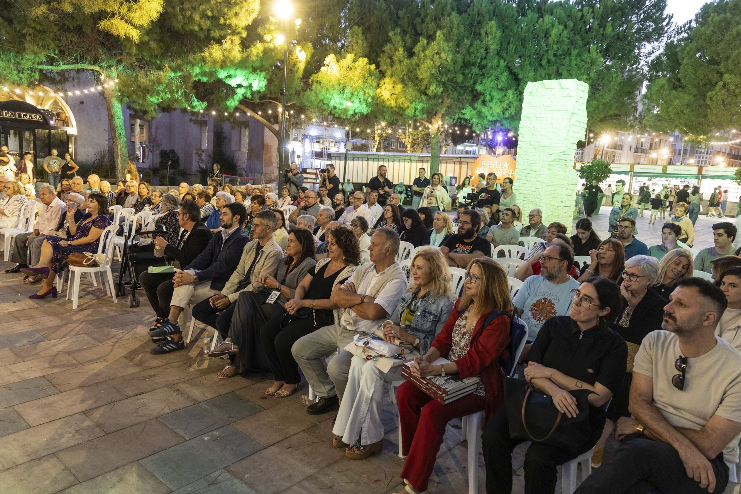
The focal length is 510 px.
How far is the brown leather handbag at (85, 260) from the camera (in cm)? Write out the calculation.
Endpoints: (67, 261), (100, 261)
Physical span ≈ 37.4 cm
Span in the image = 100 − 67 = 33 px
Distance from the camera = focal length × physical span / span in the image = 510 × 37.4 / 33 = 578.0 cm
